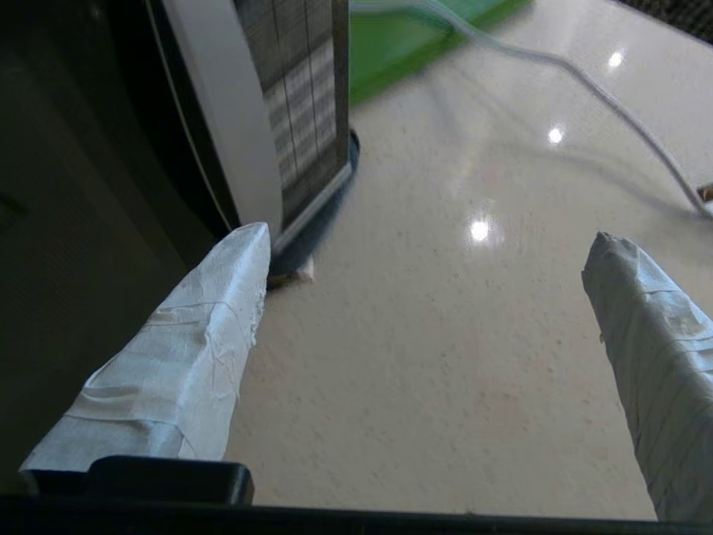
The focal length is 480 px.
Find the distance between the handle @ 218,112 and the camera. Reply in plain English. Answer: In camera coordinates, the handle @ 218,112 has a depth of 19.8 cm.
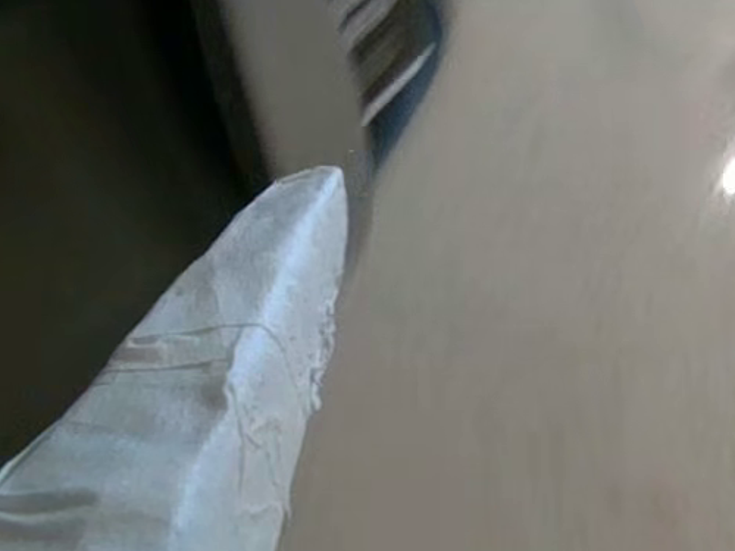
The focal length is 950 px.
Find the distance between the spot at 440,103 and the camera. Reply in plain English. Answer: In camera coordinates, the spot at 440,103 has a depth of 49.4 cm.
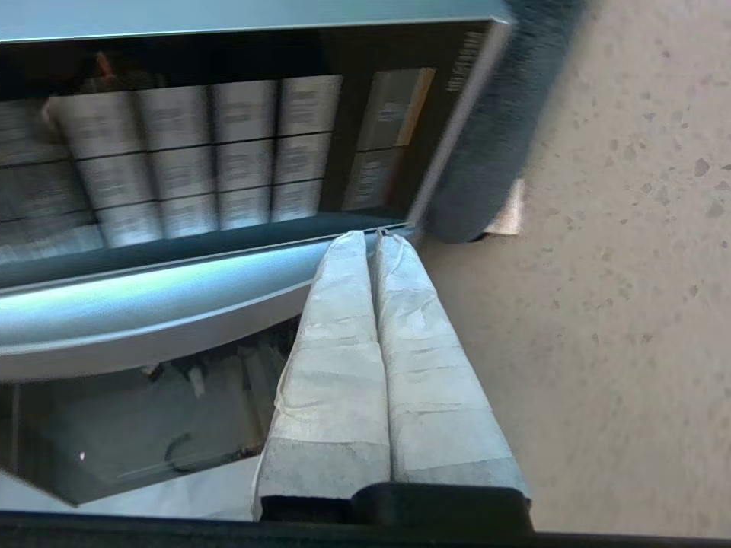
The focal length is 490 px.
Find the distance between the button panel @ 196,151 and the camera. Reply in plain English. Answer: In camera coordinates, the button panel @ 196,151 has a depth of 15.2 cm.
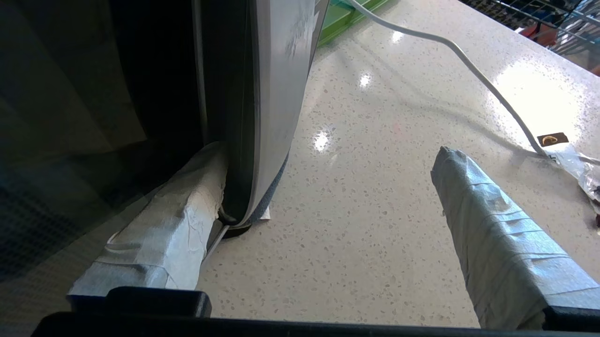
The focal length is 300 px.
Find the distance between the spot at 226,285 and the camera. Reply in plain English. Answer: In camera coordinates, the spot at 226,285 has a depth of 24.0 cm.
